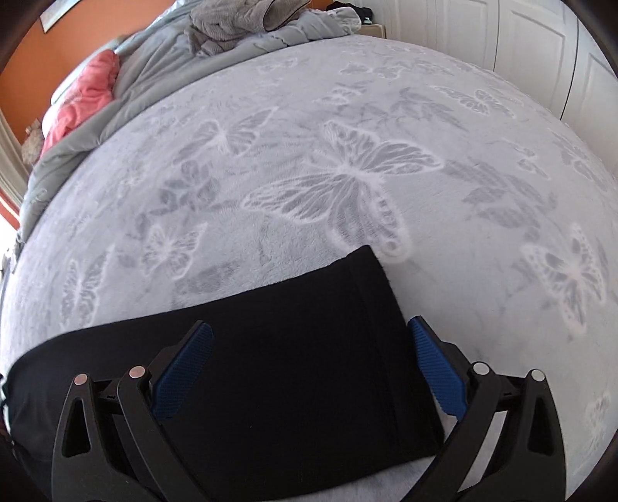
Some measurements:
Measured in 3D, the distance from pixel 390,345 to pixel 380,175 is 12.9 cm.
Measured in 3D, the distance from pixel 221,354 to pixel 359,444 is 9.2 cm.
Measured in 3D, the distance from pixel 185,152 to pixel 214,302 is 22.9 cm.
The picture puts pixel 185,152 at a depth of 26.8 cm.
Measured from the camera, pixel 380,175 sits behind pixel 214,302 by 3.3 cm.
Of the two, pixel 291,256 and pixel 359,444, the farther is pixel 291,256.
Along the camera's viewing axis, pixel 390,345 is 10.9 cm out.
